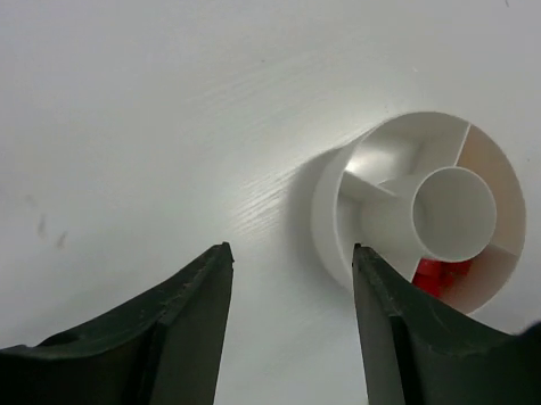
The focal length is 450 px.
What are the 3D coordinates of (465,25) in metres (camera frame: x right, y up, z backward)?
(0.191, 0.174, -0.419)

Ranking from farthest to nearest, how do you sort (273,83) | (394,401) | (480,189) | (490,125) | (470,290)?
1. (490,125)
2. (273,83)
3. (470,290)
4. (480,189)
5. (394,401)

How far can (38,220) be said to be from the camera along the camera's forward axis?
35.1cm

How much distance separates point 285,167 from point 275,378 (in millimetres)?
175

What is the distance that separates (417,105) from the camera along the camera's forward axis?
40.5 centimetres

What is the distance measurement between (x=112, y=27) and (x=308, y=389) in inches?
13.25

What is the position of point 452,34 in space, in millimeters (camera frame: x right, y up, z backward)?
(177, 163, -416)

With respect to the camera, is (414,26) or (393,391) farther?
(414,26)

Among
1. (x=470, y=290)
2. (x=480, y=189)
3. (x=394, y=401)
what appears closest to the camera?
(x=394, y=401)

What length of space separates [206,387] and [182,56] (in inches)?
12.32

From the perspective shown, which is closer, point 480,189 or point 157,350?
point 157,350

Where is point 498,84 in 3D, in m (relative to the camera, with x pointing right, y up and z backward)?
(0.225, 0.117, -0.420)

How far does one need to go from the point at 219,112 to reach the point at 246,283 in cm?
14.4

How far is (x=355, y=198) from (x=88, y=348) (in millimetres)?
306

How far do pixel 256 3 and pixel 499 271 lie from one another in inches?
11.67

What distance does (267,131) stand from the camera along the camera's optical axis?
0.382 meters

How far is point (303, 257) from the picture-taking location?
0.379 m

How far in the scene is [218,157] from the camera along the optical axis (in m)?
0.374

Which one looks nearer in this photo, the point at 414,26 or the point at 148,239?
the point at 148,239

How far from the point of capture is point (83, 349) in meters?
0.067

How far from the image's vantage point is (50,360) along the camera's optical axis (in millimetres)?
50

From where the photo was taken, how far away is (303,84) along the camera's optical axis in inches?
15.32

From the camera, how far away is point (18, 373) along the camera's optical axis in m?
0.047
